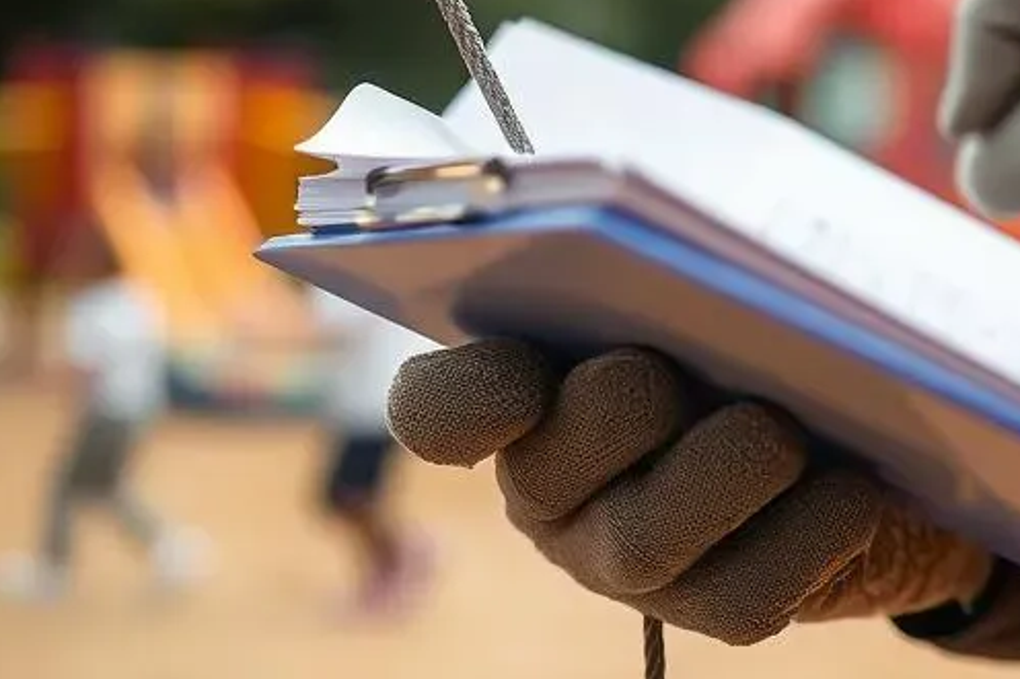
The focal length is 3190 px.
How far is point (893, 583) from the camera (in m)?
0.952
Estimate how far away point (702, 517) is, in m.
0.800
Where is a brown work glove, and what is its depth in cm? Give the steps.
Position in the image: (677, 492)
Endpoints: (395, 383), (969, 597)
Size in the image = √((969 - 395)² + (597 - 383)²) = 613 px
Real size ≈ 15.5 cm
Distance = focal length · real size / size in the image = 3190 · 15.5 / 613 = 80.7 cm
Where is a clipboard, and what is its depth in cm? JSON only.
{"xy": [864, 414], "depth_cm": 74.9}
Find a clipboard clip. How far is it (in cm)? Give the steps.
Position in the image: (434, 171)
Endpoints: (365, 200), (508, 182)
Size in the image = √((508 - 365)² + (200 - 182)²) = 144 px
Real size ≈ 3.3 cm
Distance = focal length · real size / size in the image = 3190 · 3.3 / 144 = 73.1 cm
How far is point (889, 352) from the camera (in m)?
0.693
